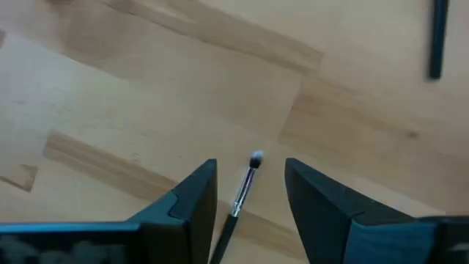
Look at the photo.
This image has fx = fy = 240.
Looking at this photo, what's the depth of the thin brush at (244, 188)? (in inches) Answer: 5.8 inches
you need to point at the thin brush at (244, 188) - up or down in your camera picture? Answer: Down
